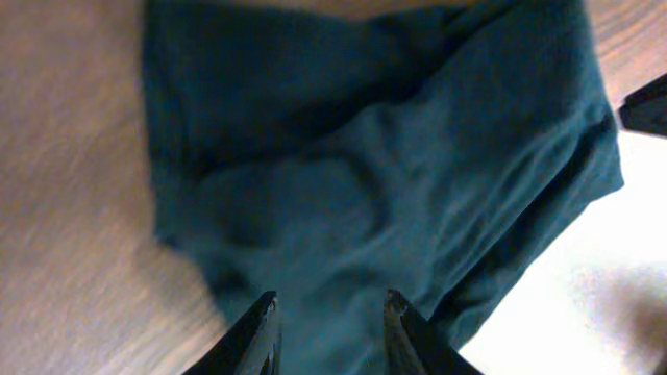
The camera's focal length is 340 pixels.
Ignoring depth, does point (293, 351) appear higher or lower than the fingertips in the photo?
lower

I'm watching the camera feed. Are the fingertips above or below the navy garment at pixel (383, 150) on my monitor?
below

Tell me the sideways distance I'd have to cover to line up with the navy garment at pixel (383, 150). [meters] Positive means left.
-0.025

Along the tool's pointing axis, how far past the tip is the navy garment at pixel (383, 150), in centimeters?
9.1

